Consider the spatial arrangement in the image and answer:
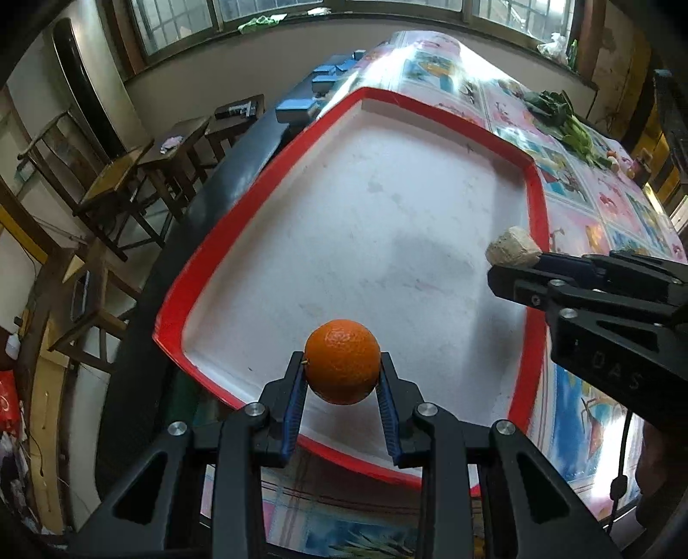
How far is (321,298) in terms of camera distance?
0.527 feet

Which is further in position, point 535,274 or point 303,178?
point 303,178

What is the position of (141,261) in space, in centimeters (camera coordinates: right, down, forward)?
(-110.4, -16.1, 115.5)

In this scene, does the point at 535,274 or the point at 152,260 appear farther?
the point at 152,260

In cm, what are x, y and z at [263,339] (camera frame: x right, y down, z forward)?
(-4.5, 2.9, 14.8)

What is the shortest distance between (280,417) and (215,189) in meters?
0.235

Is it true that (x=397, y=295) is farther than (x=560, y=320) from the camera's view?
Yes

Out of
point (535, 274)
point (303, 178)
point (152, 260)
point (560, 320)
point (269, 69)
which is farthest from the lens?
point (152, 260)

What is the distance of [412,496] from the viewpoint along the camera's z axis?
4.41 inches

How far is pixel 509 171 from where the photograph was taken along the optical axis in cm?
22.1

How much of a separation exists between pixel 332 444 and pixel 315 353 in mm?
63

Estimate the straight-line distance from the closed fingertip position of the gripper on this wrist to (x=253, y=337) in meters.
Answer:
0.055

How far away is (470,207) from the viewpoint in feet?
0.639

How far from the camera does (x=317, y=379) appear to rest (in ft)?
0.326

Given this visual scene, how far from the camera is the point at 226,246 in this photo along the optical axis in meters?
0.163

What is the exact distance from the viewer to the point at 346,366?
0.319ft

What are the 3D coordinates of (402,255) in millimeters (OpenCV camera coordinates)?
(41, -24, 174)

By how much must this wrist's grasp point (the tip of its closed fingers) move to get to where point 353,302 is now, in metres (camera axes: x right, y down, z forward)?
(0.007, -0.027, 0.030)

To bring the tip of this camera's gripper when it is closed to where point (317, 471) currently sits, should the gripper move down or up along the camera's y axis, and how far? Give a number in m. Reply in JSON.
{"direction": "down", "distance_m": 0.066}

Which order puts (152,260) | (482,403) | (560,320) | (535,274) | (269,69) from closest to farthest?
(560,320)
(535,274)
(482,403)
(269,69)
(152,260)

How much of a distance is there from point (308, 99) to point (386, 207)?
0.595 ft

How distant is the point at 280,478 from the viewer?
0.121 meters

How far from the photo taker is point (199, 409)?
14.0 cm

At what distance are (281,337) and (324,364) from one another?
5.9 cm

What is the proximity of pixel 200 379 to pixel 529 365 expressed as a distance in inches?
7.54

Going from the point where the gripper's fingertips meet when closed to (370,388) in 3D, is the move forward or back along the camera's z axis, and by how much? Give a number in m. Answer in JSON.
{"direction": "back", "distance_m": 0.028}

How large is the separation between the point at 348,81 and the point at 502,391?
1.219 feet
